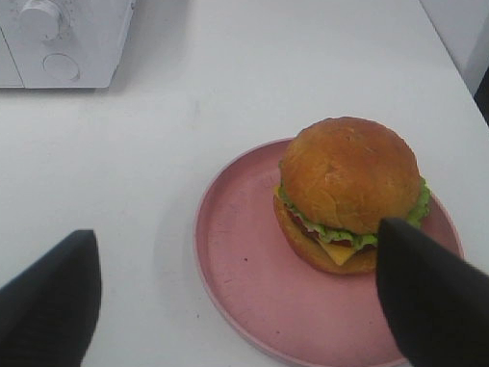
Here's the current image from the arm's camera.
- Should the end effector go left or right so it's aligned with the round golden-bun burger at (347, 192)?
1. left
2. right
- 2
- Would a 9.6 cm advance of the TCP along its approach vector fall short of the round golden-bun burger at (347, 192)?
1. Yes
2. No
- 1
